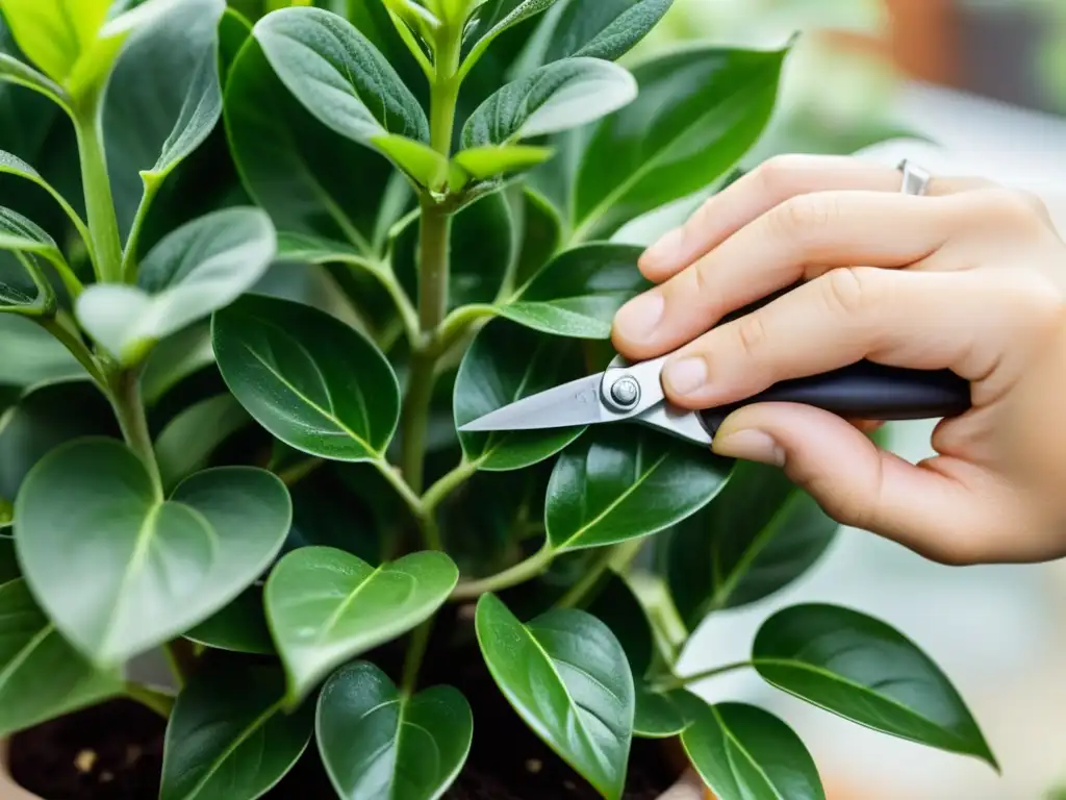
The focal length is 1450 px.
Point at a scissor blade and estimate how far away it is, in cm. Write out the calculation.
Pixel: (548, 408)
Edges: (459, 429), (600, 397)
Size in the image = √((600 − 459)² + (429 − 397)²) = 145 px
True size ≈ 3.9 cm
Depth = focal length × true size / size in the image = 1450 × 3.9 / 145 = 39.0 cm
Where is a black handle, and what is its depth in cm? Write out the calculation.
Pixel: (867, 395)
Edges: (701, 411), (969, 391)
Size in the image = √((969 − 701)² + (411 − 391)²) = 269 px
True size ≈ 7.3 cm
Depth = focal length × true size / size in the image = 1450 × 7.3 / 269 = 39.3 cm
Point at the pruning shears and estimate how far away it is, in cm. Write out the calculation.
Pixel: (703, 427)
Edges: (463, 427), (967, 389)
Size in the image = √((967 − 463)² + (427 − 389)²) = 505 px
True size ≈ 13.7 cm
Depth = focal length × true size / size in the image = 1450 × 13.7 / 505 = 39.3 cm
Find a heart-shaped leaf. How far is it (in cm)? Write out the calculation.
Pixel: (141, 545)
Edges: (19, 553), (283, 534)
Size in the image = √((283 − 19)² + (553 − 534)²) = 265 px
True size ≈ 5.7 cm
Depth = focal length × true size / size in the image = 1450 × 5.7 / 265 = 31.2 cm
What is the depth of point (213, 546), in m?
0.321
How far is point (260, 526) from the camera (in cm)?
33.0
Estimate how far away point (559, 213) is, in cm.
45.4
